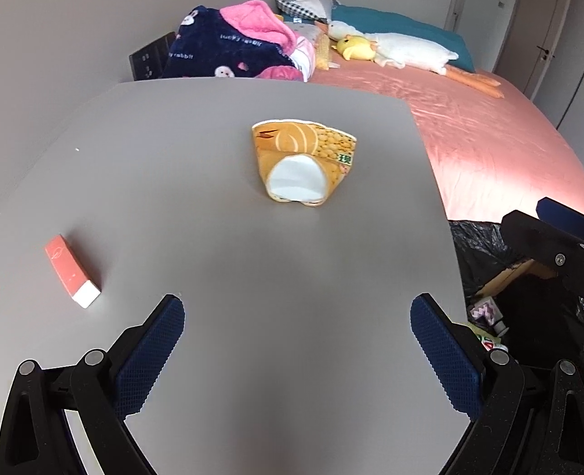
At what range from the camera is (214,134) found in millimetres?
273

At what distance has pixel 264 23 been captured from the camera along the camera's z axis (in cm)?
43.0

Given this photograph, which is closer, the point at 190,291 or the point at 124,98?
the point at 190,291

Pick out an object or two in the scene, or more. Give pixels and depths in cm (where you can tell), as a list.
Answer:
- squashed yellow paper cup (305, 163): 18.7 cm
- bin (488, 246): 34.5 cm
- wall (26, 72)
- grey table (206, 254): 19.0 cm

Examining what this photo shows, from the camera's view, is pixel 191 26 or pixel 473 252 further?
pixel 191 26

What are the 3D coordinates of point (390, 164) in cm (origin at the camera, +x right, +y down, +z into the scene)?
(9.7, -7.2, 26.0)

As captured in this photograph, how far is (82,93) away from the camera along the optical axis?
0.973 ft

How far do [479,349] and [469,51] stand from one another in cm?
455.0

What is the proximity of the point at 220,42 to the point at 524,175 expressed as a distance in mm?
1062

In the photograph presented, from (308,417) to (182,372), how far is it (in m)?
0.08

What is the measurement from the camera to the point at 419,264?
19.5 centimetres

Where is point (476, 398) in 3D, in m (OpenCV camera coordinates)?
(0.049, 0.044, 0.053)

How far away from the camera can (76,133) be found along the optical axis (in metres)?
0.28

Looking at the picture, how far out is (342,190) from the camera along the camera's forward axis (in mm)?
234

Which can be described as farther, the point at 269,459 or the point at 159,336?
the point at 269,459

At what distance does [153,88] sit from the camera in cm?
34.7

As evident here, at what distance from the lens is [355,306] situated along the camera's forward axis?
174 mm

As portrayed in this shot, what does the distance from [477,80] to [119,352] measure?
72.25 inches
